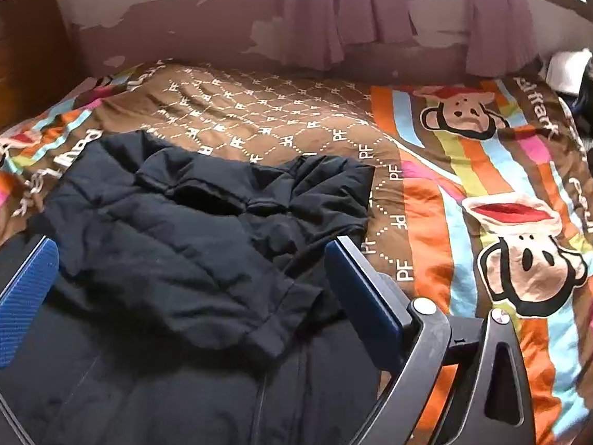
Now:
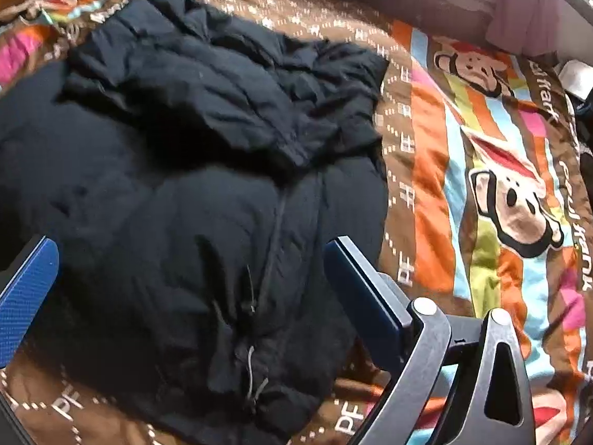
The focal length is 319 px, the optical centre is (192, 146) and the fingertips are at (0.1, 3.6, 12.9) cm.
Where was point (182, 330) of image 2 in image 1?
out of view
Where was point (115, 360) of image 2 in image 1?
out of view
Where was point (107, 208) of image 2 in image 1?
[83, 417]
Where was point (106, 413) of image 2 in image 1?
out of view
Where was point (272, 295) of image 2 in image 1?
out of view
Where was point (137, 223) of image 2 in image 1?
[113, 435]
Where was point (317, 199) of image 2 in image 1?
[301, 383]
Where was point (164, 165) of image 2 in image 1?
[133, 364]
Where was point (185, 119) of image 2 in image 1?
[147, 320]
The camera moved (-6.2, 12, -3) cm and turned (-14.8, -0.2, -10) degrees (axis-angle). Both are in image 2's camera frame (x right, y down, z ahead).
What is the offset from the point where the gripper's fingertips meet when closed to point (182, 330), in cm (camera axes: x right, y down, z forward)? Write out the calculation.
Same point in image 1: out of view, so can't triangulate
Depth by eye ≈ 23.3 cm
Right of the camera ≈ -0.8 cm
Down from the camera ≈ 15.3 cm
Offset = (right, down, depth) − fingertips = (-0.8, 15.3, 23.3) − (0.1, 3.6, 12.9) = (-0.9, 11.7, 10.4) cm
Between the fingers? no
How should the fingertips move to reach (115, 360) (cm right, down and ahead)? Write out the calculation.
Same point in image 1: out of view, so can't triangulate
Depth by eye ≈ 23.1 cm
Right of the camera ≈ -6.8 cm
Down from the camera ≈ 19.0 cm
Offset = (right, down, depth) − fingertips = (-6.8, 19.0, 23.1) − (0.1, 3.6, 12.9) = (-6.9, 15.4, 10.2) cm
Between the fingers? no
